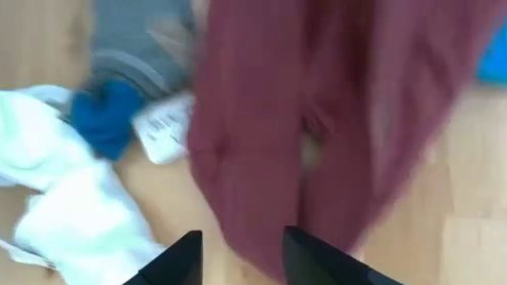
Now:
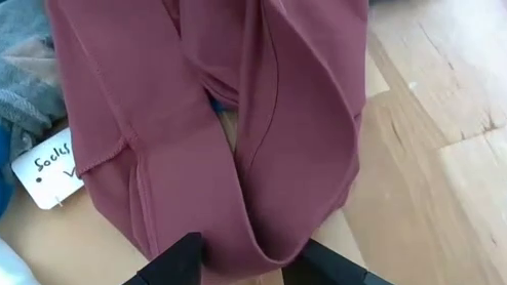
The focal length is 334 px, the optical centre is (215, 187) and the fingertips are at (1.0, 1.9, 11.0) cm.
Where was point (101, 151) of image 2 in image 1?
[208, 139]
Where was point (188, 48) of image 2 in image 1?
[307, 88]
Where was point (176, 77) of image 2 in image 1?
[286, 106]
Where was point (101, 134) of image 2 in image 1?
[212, 128]
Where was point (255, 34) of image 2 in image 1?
[361, 109]
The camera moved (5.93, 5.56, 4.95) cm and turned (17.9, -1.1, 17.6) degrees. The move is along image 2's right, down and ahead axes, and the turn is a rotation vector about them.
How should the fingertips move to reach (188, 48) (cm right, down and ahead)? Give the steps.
Match in image 1: (307, 88)
Lens distortion: small
With the camera's turn undone = (307, 88) rotated by (-17.9, 1.1, -17.6) degrees = (292, 171)
Shift in y = 171 - 48 = 123 px
Pixels from centre = 171 - 187 = -16 px
Depth = (focal length * move down - pixels from centre * move ahead) / shift = (334 * 5.56 - (-16) * 4.95) / 123 = (1857.04 - (-79.2)) / 123 = 1936.24 / 123 = 15.7 cm
Right of the camera = (x - centre x) * depth / focal length = (188 - 215) * 15.7 / 334 = -1.3 cm
Down from the camera = (y - centre y) * depth / focal length = (48 - 187) * 15.7 / 334 = -6.5 cm
From the fingertips = (right, down, depth) - fingertips = (-1.3, -6.5, 15.7) - (1.0, 1.9, 11.0) = (-2.3, -8.4, 4.7) cm
Is that point where the fingertips would close? no
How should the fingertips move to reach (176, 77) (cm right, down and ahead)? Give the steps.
Match in image 1: (286, 106)
Lens distortion: small
With the camera's turn undone = (286, 106) rotated by (-17.9, 1.1, -17.6) degrees = (279, 192)
Shift in y = 192 - 77 = 115 px
Pixels from centre = 192 - 187 = 5 px
Depth = (focal length * move down - pixels from centre * move ahead) / shift = (334 * 5.56 - 5 * 4.95) / 115 = (1857.04 - 24.75) / 115 = 1832.29 / 115 = 15.9 cm
Right of the camera = (x - centre x) * depth / focal length = (176 - 215) * 15.9 / 334 = -1.9 cm
Down from the camera = (y - centre y) * depth / focal length = (77 - 187) * 15.9 / 334 = -5.2 cm
From the fingertips = (right, down, depth) - fingertips = (-1.9, -5.2, 15.9) - (1.0, 1.9, 11.0) = (-2.9, -7.1, 4.9) cm
Is that point where the fingertips would close? no
